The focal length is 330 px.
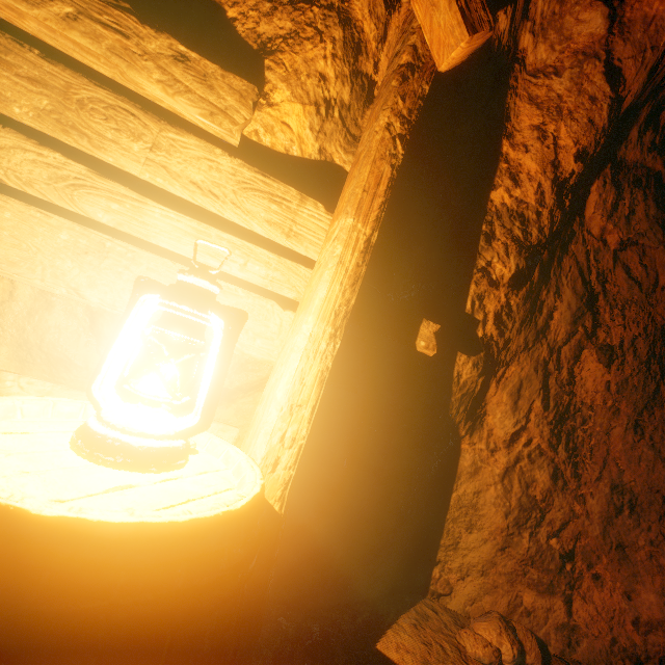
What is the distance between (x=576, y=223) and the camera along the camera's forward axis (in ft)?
8.06

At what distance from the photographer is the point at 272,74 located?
1.44 meters

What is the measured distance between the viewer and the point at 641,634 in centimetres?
245

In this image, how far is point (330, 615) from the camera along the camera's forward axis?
6.41 feet

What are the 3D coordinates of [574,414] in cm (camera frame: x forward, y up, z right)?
(267, -65, 194)

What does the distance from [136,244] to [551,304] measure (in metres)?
2.70

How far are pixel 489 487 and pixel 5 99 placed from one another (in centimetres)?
328

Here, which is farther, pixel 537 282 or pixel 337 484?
pixel 537 282

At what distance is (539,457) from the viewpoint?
258 cm

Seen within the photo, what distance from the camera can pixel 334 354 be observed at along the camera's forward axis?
3.95 feet

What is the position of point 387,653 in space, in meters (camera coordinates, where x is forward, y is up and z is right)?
(1.84, -1.78, 0.30)

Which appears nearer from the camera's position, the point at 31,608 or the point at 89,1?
the point at 31,608

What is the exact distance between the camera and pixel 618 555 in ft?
8.54

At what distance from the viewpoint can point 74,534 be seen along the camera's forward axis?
1.29ft

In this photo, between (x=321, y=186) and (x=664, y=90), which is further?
(x=664, y=90)

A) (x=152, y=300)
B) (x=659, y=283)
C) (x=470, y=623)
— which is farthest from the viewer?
(x=659, y=283)

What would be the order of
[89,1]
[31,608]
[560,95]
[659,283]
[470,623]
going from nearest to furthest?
1. [31,608]
2. [89,1]
3. [560,95]
4. [470,623]
5. [659,283]

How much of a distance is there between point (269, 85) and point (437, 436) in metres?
2.15

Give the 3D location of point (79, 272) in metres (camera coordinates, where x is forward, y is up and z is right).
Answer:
(1.14, 0.20, -0.86)

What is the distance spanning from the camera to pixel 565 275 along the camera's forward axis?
250cm

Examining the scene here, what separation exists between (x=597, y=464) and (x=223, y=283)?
3229 millimetres

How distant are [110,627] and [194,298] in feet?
1.79

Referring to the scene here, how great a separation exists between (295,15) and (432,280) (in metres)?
1.42
